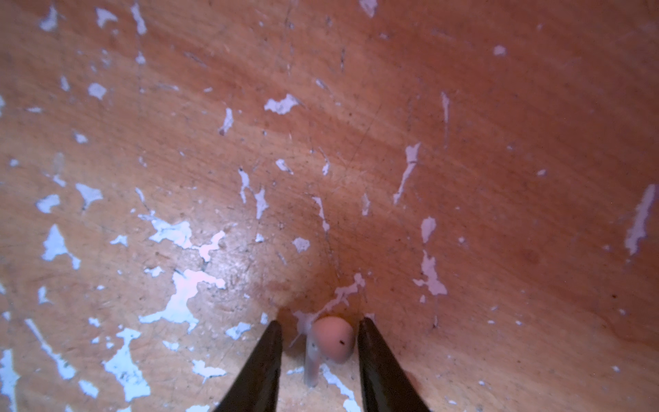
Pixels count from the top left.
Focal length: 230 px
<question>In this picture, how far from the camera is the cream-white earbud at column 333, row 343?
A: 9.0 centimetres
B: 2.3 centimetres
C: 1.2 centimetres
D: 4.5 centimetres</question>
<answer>A</answer>
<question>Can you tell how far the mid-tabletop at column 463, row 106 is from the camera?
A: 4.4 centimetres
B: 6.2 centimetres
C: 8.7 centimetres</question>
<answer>C</answer>
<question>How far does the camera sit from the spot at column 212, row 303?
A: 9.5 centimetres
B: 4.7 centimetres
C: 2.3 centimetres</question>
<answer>A</answer>
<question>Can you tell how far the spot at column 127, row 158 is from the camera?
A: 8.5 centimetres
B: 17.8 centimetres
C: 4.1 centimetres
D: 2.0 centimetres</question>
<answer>A</answer>
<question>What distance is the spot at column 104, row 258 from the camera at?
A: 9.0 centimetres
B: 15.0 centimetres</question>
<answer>A</answer>
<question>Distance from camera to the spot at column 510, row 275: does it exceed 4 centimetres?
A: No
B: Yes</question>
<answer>B</answer>
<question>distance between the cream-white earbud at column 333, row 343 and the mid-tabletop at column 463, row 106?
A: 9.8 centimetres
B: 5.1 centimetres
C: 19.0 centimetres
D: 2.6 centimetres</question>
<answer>A</answer>
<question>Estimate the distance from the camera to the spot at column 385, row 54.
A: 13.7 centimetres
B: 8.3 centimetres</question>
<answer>B</answer>
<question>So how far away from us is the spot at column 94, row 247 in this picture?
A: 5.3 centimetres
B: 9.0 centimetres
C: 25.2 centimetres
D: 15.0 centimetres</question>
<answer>B</answer>
